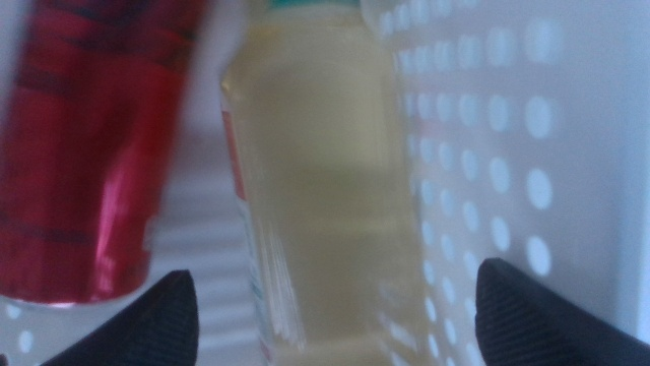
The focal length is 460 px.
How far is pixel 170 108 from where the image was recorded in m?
0.20

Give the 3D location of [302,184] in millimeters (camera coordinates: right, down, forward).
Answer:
(-10, 1, 193)

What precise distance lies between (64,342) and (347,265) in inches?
5.41

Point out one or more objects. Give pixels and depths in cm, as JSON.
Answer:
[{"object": "yellow-drink bottle", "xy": [325, 173], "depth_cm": 19.4}]

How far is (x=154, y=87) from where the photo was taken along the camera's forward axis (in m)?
0.19

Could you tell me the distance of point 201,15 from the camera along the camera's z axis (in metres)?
0.20

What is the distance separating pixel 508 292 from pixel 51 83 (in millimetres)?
185

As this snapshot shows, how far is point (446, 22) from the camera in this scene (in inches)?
7.78

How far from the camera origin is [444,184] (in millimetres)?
152

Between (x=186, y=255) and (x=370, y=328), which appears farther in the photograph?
(x=186, y=255)

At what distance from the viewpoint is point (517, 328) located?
3.90 inches

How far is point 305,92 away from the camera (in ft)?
0.62

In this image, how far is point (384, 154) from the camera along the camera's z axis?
0.641ft

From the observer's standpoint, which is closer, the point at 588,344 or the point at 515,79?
the point at 588,344

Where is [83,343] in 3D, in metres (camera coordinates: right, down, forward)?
(-0.044, 0.029, 0.084)

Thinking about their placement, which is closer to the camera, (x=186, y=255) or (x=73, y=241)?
(x=73, y=241)

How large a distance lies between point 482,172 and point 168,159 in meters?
0.13

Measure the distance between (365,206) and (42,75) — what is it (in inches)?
5.54
